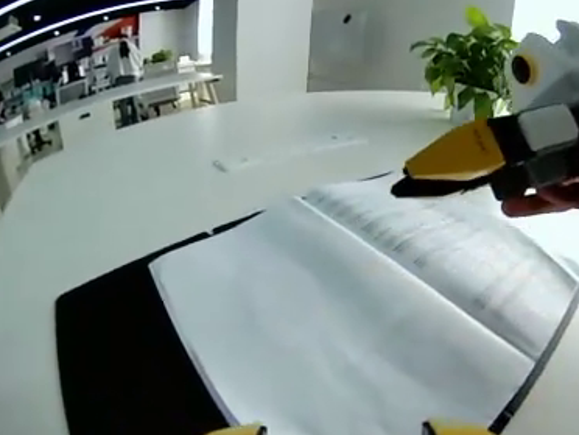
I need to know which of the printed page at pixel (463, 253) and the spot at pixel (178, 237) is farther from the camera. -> spot at pixel (178, 237)
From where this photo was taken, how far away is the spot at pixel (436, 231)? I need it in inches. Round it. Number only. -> 13
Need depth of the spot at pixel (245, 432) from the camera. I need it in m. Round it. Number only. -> 0.09
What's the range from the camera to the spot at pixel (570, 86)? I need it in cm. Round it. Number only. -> 14
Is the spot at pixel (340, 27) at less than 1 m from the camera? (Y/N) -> N.
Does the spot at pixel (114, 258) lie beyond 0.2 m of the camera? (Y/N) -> Y.
